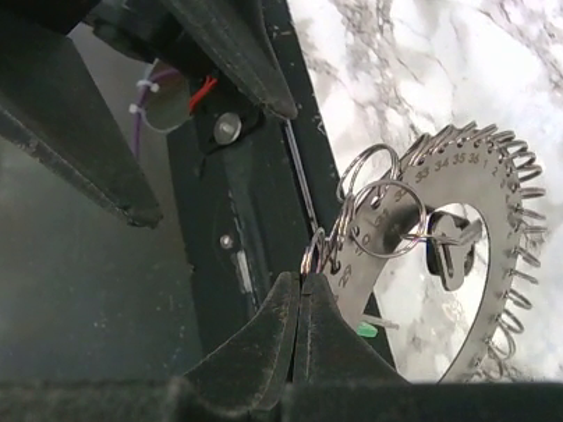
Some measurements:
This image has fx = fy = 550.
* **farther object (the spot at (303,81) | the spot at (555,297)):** spot at (303,81)
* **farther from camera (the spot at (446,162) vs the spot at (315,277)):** spot at (446,162)
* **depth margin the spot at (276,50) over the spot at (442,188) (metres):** 0.33
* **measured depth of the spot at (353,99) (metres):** 0.43
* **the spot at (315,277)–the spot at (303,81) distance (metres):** 0.36
